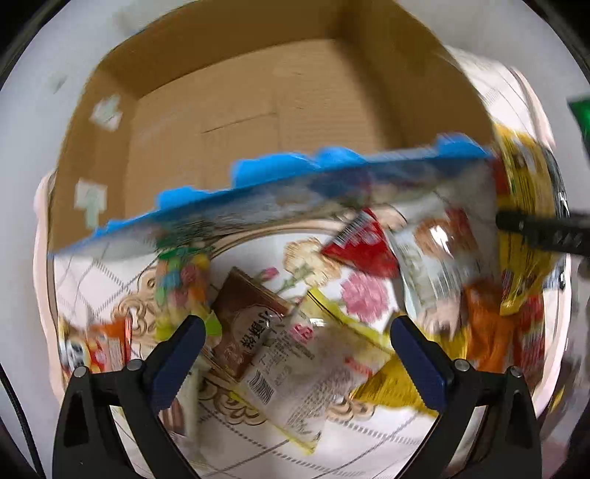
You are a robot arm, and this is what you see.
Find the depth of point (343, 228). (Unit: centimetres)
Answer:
About 18.4 centimetres from the camera.
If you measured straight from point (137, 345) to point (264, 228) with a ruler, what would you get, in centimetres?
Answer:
Just about 18.1 centimetres.
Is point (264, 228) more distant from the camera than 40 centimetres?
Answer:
no
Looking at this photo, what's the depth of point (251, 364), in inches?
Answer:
Looks like 6.7 inches.
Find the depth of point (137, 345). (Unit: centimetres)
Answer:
Point (137, 345) sits about 17.7 centimetres away.
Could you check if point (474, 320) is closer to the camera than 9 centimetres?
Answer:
no
